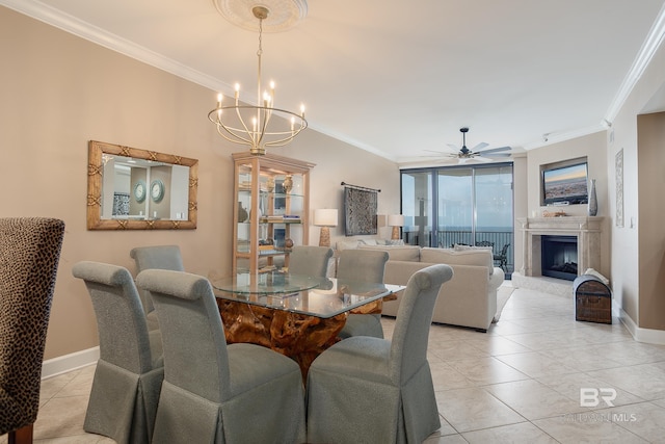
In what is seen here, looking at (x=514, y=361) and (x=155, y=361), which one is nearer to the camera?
(x=155, y=361)

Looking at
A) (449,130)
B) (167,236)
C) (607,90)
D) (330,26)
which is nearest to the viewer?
(330,26)

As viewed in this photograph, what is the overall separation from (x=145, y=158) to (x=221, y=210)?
976 mm

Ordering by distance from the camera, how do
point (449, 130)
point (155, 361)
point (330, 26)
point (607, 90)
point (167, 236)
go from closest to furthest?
point (155, 361) < point (330, 26) < point (167, 236) < point (607, 90) < point (449, 130)

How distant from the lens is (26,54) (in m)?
2.64

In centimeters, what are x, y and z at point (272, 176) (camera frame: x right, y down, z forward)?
(-69, -53, 434)

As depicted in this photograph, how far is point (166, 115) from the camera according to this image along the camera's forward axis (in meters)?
3.54

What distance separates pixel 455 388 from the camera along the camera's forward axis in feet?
8.70

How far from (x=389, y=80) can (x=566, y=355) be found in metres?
3.13

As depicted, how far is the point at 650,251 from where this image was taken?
3656mm

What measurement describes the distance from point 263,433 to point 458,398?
4.60 feet

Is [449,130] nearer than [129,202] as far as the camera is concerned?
No

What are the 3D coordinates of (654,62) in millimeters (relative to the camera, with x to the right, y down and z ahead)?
(2779, -1374, 3234)

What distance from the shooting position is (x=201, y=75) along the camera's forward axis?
12.5ft

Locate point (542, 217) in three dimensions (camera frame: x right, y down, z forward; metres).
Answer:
(3.65, -0.07, 6.50)

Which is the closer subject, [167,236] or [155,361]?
[155,361]

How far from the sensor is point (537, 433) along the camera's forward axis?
2.09 meters

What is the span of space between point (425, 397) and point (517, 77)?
3378 mm

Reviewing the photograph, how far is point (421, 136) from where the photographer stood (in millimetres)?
6398

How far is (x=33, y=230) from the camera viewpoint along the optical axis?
122cm

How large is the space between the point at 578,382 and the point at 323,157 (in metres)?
4.27

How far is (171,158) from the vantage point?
355 cm

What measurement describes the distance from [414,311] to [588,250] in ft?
17.4
